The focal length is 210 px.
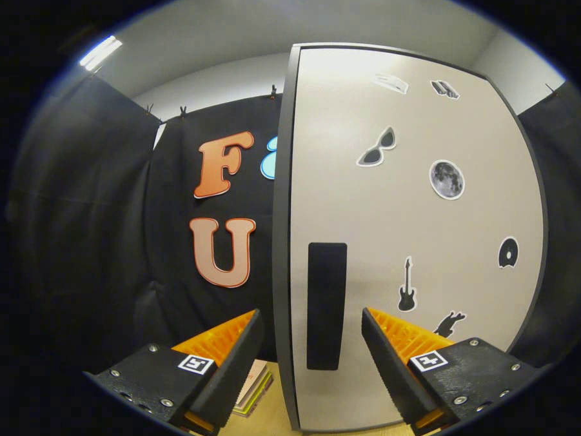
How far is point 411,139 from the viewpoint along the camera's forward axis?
16.4cm

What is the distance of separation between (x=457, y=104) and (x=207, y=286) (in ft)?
2.878

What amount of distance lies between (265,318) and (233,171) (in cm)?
60.2

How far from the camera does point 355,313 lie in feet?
0.511

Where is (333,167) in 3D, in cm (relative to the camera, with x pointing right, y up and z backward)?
(3.6, 5.0, -17.3)

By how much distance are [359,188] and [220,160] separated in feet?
2.333

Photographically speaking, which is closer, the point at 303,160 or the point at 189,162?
the point at 303,160

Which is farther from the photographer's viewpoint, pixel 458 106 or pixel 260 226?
pixel 260 226

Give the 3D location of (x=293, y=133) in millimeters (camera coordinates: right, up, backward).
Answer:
(1, 89, -182)

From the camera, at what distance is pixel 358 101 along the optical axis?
0.177 m

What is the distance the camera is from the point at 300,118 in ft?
0.600

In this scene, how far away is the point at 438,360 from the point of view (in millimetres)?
51

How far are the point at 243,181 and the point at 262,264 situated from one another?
1.086ft

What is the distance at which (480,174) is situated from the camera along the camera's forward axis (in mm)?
146

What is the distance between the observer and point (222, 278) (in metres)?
0.700

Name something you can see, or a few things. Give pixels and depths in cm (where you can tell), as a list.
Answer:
- shoe cabinet (411, 228): 15.7 cm
- black vertical handle strip (327, 305)

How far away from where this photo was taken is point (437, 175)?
0.514 ft

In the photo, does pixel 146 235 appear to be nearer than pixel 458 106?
No
